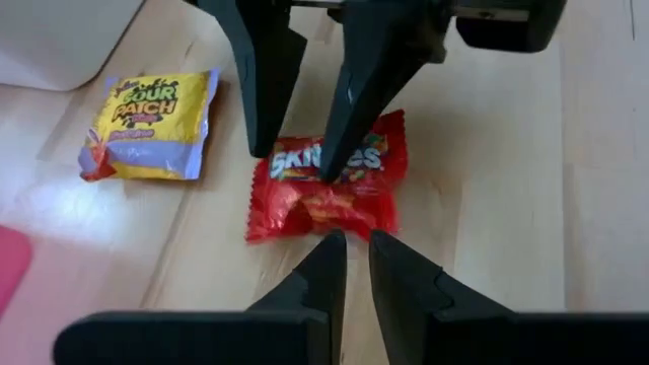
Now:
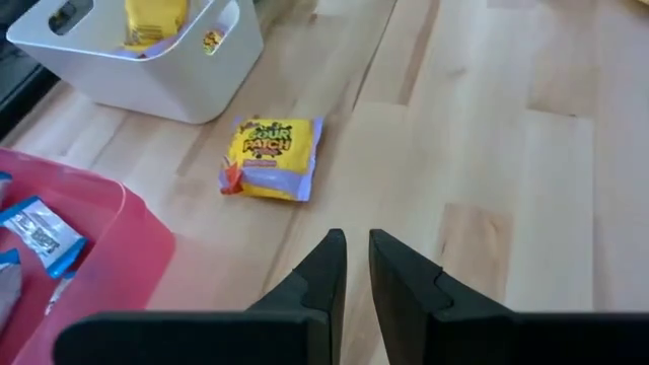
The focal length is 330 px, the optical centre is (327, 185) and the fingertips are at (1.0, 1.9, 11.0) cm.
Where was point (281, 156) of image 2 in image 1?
[162, 123]
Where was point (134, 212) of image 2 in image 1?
out of view
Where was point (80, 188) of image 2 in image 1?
out of view
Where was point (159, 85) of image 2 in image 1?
out of view
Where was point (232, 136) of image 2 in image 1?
[104, 102]
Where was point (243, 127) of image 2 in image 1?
[120, 88]
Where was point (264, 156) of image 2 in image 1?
[138, 124]
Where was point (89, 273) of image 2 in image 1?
out of view
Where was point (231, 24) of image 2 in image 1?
out of view
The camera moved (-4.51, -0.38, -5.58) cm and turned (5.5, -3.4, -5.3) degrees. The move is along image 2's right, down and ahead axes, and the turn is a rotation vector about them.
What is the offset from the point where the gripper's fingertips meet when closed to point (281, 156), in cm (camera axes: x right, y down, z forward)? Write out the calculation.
Match in image 1: (162, 123)
Lens distortion: small
With the camera's turn undone = (162, 123) rotated by (-5.5, 3.4, 5.3) degrees = (193, 143)
Disparity in x = 193 - 281 = -88 px
Pixels from centre = 193 - 327 = -134 px
Depth = (focal length × move right - pixels from centre × move ahead) / disparity = (330 × (-4.51) - (-134) × (-5.58)) / (-88) = (-1488.3 - 747.72) / (-88) = -2236.02 / (-88) = 25.4 cm
Right of the camera = (x - centre x) × depth / focal length = (281 - 327) × 25.4 / 330 = -3.5 cm
Down from the camera = (y - centre y) × depth / focal length = (156 - 185) × 25.4 / 330 = -2.2 cm
Offset = (right, down, depth) - fingertips = (-3.5, -2.2, 25.4) - (1.0, 1.9, 11.0) = (-4.5, -4.1, 14.4) cm
Is that point where the fingertips would close? no
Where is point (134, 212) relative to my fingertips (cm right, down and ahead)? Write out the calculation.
Match in image 1: out of view, so can't triangulate
Depth ≈ 19.9 cm
Right of the camera ≈ -11.8 cm
Down from the camera ≈ 1.6 cm
Offset = (right, down, depth) - fingertips = (-11.8, 1.6, 19.9) - (1.0, 1.9, 11.0) = (-12.8, -0.3, 8.9) cm
Is that point where the fingertips would close? no
